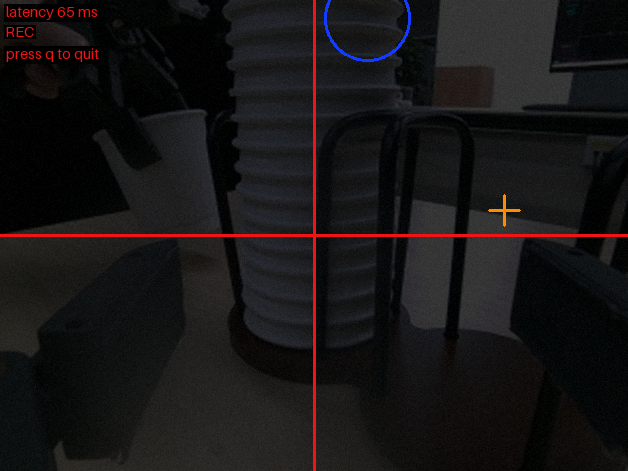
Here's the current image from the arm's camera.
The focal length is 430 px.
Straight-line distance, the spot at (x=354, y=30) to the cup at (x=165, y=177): 191 millimetres.
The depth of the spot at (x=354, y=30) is 176 millimetres.
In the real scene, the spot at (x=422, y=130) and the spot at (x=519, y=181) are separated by 403 millimetres, point to point.
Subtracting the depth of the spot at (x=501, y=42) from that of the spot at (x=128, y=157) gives -3717 millimetres.
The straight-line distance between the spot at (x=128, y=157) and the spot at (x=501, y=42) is 4536 millimetres.
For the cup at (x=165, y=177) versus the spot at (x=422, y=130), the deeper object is the spot at (x=422, y=130).
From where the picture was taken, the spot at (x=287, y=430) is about 183 millimetres away.
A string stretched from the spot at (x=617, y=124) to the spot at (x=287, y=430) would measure 1229 millimetres.
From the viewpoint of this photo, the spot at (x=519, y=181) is 1447 millimetres away.
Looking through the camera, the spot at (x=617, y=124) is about 1067 millimetres away.
